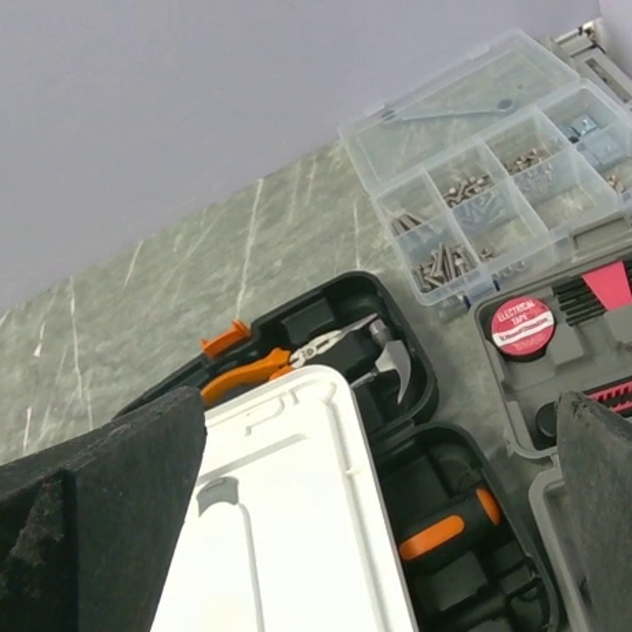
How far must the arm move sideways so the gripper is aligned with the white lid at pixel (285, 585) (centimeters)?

5.9 cm to the left

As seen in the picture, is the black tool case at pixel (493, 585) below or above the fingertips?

below

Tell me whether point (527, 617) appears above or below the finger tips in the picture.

below

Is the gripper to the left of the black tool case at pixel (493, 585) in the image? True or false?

true

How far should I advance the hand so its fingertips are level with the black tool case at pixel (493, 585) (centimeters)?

1.8 cm

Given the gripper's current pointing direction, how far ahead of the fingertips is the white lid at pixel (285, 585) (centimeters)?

2.4 cm

